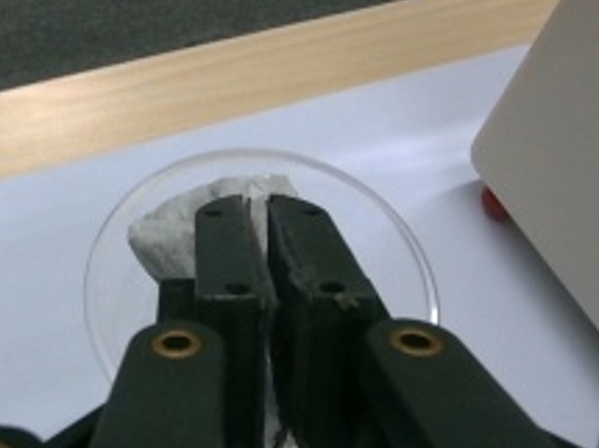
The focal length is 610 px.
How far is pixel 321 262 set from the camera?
0.301ft

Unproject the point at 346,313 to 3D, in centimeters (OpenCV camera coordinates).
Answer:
(0.6, 1.2, 8.1)

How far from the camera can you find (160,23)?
129.8 cm

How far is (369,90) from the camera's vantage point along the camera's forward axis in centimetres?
29.8

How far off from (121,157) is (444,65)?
0.559ft

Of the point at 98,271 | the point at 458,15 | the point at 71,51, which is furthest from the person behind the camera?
the point at 71,51

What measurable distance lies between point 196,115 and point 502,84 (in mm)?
153

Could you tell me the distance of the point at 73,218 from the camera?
22.9cm

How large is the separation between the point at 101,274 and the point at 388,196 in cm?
12.2

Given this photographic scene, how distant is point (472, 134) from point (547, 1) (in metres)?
0.161

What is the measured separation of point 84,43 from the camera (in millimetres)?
1221

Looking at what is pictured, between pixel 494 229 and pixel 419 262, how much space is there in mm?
39

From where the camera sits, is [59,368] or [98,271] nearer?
[59,368]

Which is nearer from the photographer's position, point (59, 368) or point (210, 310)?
point (210, 310)

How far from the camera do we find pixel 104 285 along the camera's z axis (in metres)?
0.214

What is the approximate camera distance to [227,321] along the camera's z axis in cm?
8.1

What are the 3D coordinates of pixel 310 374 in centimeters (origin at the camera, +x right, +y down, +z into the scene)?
(0.1, 2.0, 8.2)

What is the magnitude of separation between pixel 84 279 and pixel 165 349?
15.7 cm

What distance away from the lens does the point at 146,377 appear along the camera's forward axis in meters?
0.064

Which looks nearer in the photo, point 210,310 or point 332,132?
point 210,310

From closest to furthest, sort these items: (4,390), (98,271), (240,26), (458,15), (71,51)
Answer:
(4,390) → (98,271) → (458,15) → (71,51) → (240,26)

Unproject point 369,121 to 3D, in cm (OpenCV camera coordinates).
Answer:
(3.1, -4.8, 28.6)

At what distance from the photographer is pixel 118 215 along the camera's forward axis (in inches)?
9.18
